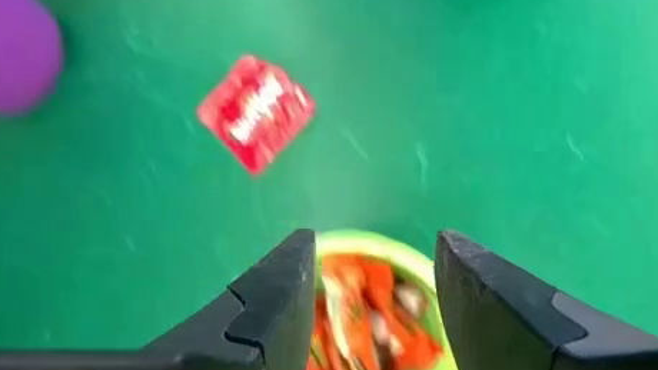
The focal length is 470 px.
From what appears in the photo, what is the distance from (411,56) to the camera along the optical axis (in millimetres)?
372

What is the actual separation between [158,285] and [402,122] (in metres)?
0.245

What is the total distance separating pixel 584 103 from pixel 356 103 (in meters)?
0.173

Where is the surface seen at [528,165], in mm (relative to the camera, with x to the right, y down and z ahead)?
(150, -15, 344)

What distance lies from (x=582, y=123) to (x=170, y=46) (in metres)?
0.350

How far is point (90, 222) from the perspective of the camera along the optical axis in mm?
419

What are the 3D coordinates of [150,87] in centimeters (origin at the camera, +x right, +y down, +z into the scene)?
(-15.9, -8.7, 42.0)

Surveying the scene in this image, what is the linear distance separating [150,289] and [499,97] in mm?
326

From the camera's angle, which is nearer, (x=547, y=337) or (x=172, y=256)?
(x=547, y=337)

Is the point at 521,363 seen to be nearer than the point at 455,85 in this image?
Yes

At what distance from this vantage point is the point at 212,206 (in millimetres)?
395

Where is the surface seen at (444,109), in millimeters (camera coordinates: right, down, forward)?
(91, -60, 362)

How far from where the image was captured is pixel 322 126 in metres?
0.382

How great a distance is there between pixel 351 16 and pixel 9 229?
14.47 inches

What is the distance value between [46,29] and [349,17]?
272mm

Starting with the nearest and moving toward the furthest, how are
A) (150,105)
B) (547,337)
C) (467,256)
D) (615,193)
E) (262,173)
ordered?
1. (547,337)
2. (467,256)
3. (615,193)
4. (262,173)
5. (150,105)

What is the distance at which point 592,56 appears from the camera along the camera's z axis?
34.2 cm

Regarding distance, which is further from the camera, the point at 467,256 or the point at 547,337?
the point at 467,256

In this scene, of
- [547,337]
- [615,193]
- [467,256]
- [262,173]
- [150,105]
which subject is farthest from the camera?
[150,105]

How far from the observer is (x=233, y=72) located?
39.9cm

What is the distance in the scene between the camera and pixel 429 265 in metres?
0.245

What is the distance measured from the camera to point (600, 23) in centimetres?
34.4

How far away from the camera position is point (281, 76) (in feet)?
1.255
